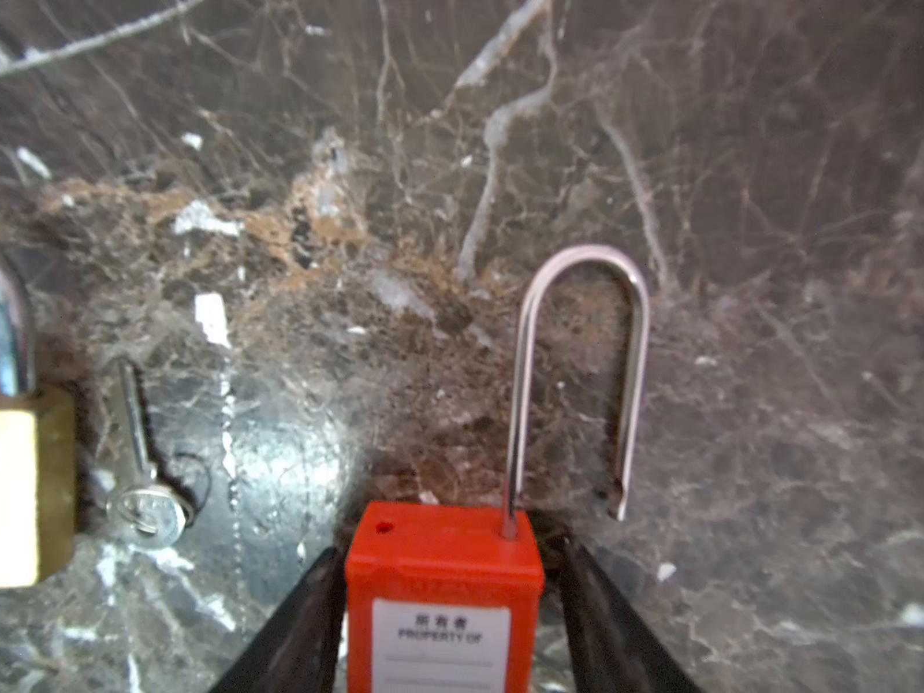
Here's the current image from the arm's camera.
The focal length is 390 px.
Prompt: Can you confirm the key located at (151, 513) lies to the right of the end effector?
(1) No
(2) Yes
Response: (1)

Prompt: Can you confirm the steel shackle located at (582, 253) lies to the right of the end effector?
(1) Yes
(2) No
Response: (1)

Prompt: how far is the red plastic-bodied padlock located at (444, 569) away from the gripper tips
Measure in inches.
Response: 0.8 inches

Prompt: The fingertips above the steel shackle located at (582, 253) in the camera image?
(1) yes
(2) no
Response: (2)

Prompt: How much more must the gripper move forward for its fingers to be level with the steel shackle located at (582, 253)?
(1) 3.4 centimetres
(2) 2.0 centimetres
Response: (2)

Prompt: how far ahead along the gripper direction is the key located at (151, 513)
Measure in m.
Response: 0.006 metres

